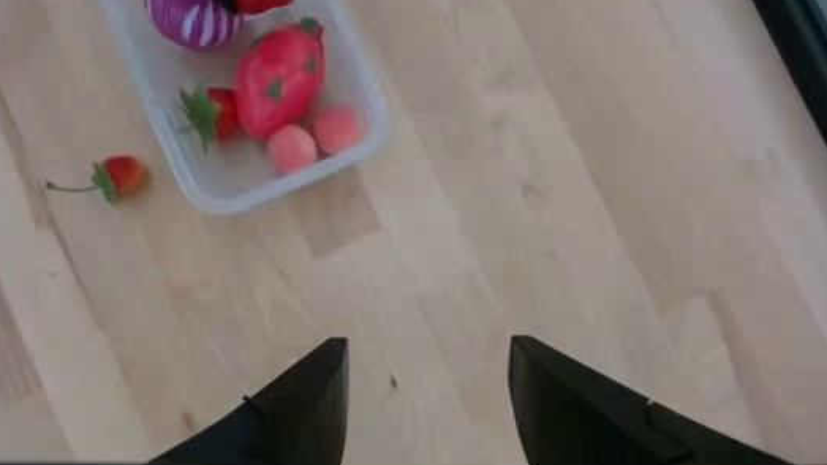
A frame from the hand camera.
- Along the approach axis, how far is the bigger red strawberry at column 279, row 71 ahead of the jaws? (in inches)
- About 8 in.
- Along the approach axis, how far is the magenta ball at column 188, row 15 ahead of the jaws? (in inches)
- About 9 in.
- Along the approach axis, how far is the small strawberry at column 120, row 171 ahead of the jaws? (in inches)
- About 8 in.
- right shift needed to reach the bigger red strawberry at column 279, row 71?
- No.
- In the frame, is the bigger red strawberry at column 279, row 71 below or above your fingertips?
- Above.
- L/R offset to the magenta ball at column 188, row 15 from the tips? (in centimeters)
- Left: 12 cm.
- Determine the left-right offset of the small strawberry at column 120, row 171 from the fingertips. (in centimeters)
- Left: 17 cm.
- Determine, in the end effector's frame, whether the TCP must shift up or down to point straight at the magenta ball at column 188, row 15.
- Up.
